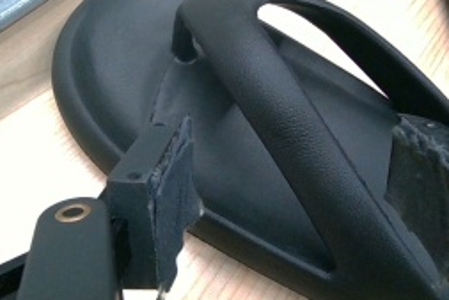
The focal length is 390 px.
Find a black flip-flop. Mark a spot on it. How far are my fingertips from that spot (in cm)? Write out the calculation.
Where the fingertips would meet: pixel (288, 158), depth ≈ 11.2 cm
Black flip-flop: pixel (169, 52), depth ≈ 19.3 cm
Ahead = object depth − fingertip depth = 19.3 − 11.2 = 8.1 cm
Right of the fingertips ≈ -5.2 cm
Down from the fingertips ≈ -4.9 cm
Total distance = √(ahead² + right² + down²) = √(8.1² + (-5.2)² + (-4.9)²) = 10.8 cm
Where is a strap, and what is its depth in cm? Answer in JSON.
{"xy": [215, 18], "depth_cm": 15.5}
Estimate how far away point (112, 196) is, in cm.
7.3
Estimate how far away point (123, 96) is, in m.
0.177
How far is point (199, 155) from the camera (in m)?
0.169
